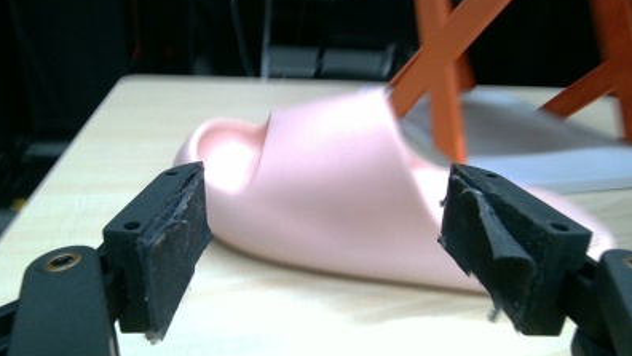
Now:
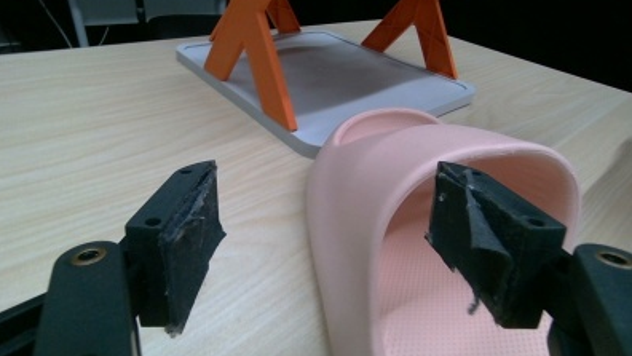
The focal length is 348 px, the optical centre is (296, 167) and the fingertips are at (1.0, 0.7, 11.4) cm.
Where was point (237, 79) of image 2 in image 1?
[412, 117]
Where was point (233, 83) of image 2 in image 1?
[408, 121]
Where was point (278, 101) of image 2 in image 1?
[451, 138]
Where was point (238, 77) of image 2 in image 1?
[413, 116]
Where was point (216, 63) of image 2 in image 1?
[396, 101]
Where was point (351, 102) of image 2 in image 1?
[523, 156]
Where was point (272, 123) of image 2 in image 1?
[442, 156]
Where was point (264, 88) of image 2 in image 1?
[439, 126]
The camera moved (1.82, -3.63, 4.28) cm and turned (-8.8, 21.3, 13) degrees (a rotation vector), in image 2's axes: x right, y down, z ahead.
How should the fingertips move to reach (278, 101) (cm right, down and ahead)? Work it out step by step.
In image 1: (451, 138)
Lens distortion: small
Without the rotation = (451, 138) rotated by (8.8, -21.3, -13) degrees = (300, 69)
Disparity in y = 69 - 101 = -32 px
Pixels from centre = 69 - 167 = -98 px
Depth = (focal length * move down - pixels from centre * move ahead) / disparity = (348 * (-3.63) - (-98) * 4.28) / (-32) = (-1263.24 - (-419.44)) / (-32) = -843.8 / (-32) = 26.4 cm
Right of the camera = (x - centre x) * depth / focal length = (278 - 296) * 26.4 / 348 = -1.4 cm
Down from the camera = (y - centre y) * depth / focal length = (101 - 167) * 26.4 / 348 = -5.0 cm
Offset = (right, down, depth) - fingertips = (-1.4, -5.0, 26.4) - (1.0, 0.7, 11.4) = (-2.4, -5.7, 15.0) cm
Would the fingertips close on that exact spot? no
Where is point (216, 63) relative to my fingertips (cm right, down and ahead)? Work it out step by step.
In image 1: (396, 101)
Lens distortion: small
Without the rotation = (396, 101) rotated by (8.8, -21.3, -13) degrees = (242, 39)
Disparity in x = 242 - 216 = 26 px
Pixels from centre = 242 - 296 = -54 px
Depth = (focal length * move right - pixels from centre * move ahead) / disparity = (348 * 1.82 - (-54) * 4.28) / 26 = (633.36 - (-231.12)) / 26 = 864.48 / 26 = 33.2 cm
Right of the camera = (x - centre x) * depth / focal length = (216 - 296) * 33.2 / 348 = -7.6 cm
Down from the camera = (y - centre y) * depth / focal length = (63 - 167) * 33.2 / 348 = -9.9 cm
Offset = (right, down, depth) - fingertips = (-7.6, -9.9, 33.2) - (1.0, 0.7, 11.4) = (-8.6, -10.6, 21.8) cm
Would the fingertips close on that exact spot? no
